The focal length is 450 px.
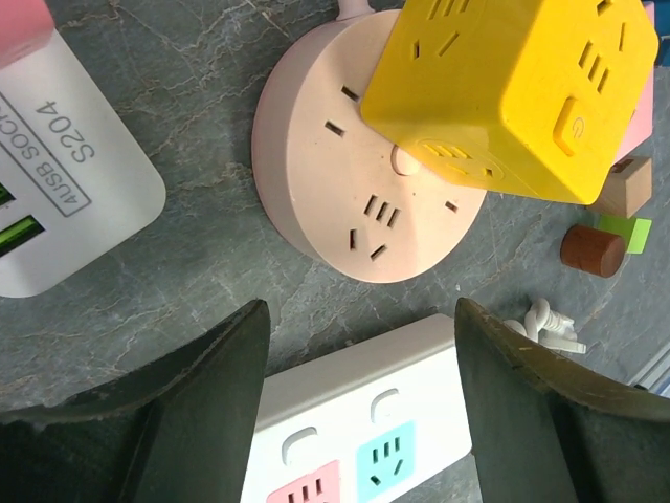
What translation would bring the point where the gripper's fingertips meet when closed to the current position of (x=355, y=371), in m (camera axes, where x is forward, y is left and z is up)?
(0.045, 0.000, -0.032)

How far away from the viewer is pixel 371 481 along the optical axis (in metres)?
0.206

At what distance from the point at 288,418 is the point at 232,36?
13.7 centimetres

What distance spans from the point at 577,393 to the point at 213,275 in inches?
5.24

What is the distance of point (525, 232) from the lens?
269 mm

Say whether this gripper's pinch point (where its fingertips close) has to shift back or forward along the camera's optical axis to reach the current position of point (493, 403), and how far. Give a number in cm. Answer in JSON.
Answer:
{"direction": "back", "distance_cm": 4.7}

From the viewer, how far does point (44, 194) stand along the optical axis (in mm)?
113

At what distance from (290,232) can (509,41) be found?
9.5 centimetres

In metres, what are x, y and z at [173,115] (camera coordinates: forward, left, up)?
(0.151, 0.052, 0.044)

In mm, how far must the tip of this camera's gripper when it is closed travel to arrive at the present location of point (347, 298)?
61

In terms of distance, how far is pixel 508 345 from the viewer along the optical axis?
100 millimetres

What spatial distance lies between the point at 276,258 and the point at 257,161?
0.041 meters

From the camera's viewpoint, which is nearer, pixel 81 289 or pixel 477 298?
pixel 81 289

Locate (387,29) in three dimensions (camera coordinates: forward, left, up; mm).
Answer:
(150, -18, 74)

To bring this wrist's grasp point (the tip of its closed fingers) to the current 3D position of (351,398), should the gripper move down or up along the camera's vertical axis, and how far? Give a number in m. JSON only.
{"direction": "down", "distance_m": 0.041}

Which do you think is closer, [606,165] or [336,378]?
[606,165]

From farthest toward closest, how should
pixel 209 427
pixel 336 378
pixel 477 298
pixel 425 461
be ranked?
pixel 477 298 → pixel 425 461 → pixel 336 378 → pixel 209 427

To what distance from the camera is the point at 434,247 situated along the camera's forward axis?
7.45 inches

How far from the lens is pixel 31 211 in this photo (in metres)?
0.113

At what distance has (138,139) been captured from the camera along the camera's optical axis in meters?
0.148

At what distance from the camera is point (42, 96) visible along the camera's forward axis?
10.7 centimetres

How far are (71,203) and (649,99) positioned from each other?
231mm

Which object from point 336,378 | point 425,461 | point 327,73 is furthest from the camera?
point 425,461

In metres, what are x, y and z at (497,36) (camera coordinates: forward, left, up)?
(0.111, -0.041, 0.054)

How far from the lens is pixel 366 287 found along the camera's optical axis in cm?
21.4

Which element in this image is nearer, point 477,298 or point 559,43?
point 559,43

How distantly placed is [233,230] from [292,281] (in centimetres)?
3.5
